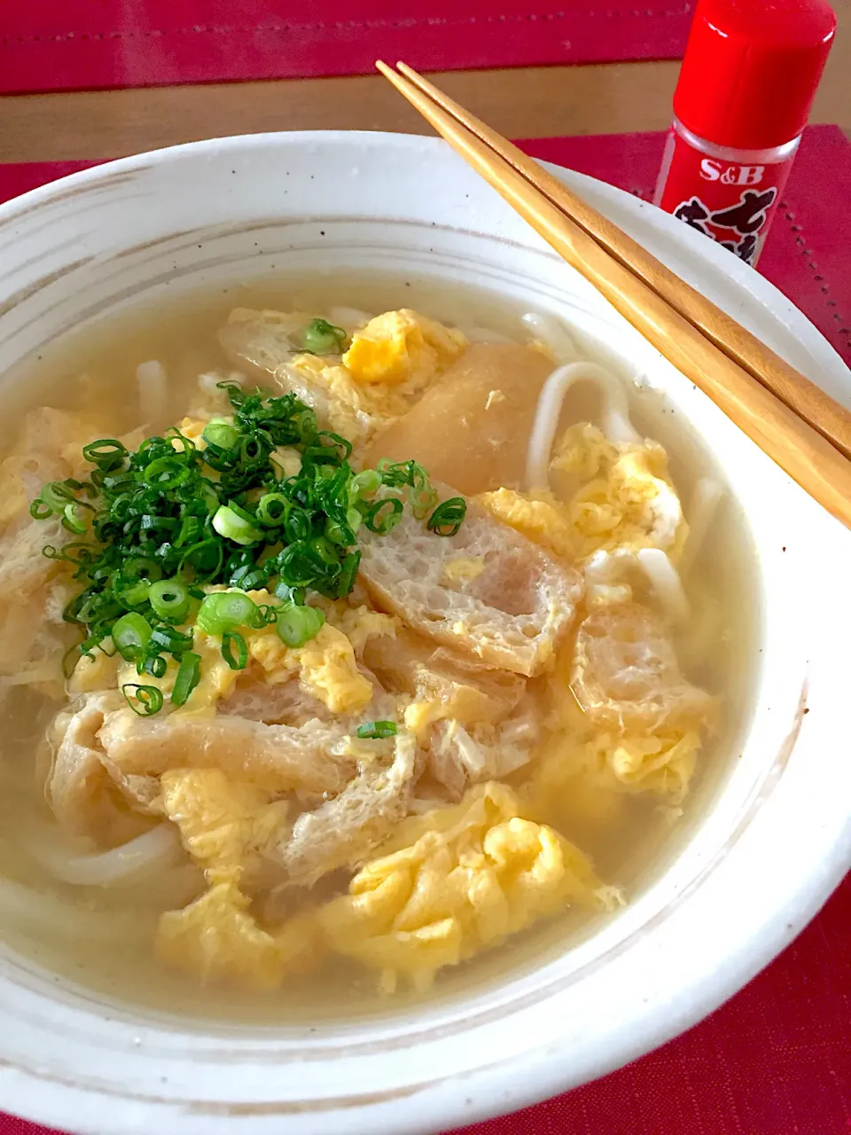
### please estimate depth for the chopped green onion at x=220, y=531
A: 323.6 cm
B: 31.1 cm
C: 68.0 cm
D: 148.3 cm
B: 31.1 cm

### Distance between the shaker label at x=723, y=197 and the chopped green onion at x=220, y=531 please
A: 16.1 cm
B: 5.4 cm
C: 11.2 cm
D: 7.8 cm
A: 16.1 cm

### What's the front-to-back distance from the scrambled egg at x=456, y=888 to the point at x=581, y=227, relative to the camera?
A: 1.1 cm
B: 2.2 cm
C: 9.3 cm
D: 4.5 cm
D: 4.5 cm

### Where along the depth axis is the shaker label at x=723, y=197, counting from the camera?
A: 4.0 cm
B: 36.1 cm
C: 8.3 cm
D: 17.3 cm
B: 36.1 cm

